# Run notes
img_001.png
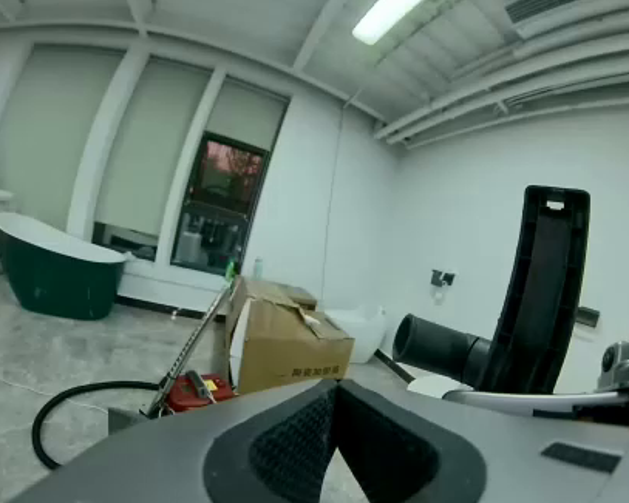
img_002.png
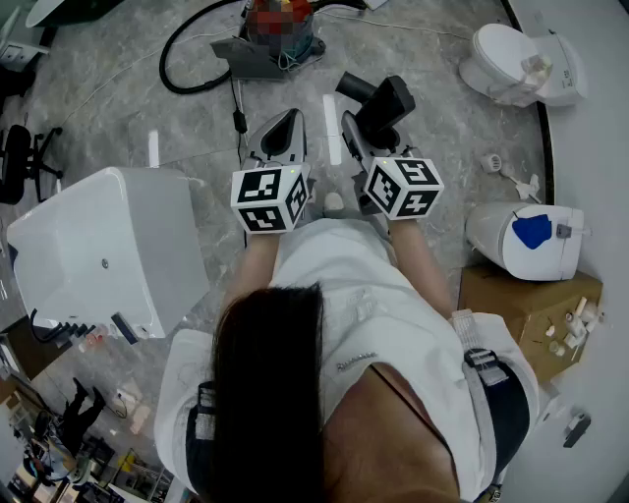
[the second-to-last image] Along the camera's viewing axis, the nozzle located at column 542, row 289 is 0.10 metres out.
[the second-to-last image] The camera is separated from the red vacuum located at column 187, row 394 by 0.66 metres.
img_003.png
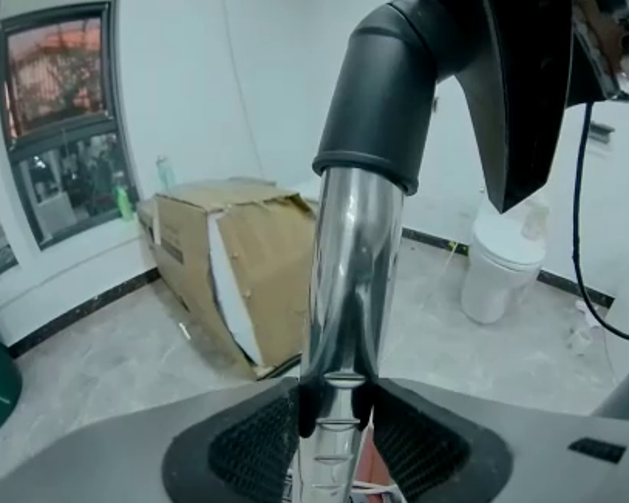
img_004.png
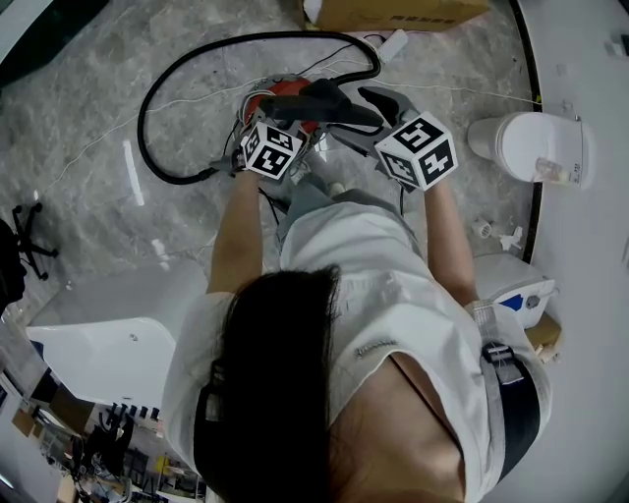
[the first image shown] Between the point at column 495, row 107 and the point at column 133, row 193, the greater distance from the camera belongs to the point at column 133, row 193.
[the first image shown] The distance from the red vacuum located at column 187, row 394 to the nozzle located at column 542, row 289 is 0.92 metres.
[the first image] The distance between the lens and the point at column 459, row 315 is 1.62 metres.
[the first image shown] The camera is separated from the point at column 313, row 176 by 2.48 metres.
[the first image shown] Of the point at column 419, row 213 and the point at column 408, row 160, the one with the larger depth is the point at column 408, row 160.
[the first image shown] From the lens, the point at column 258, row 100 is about 2.35 metres away.
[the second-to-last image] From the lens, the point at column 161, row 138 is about 1.26 metres away.
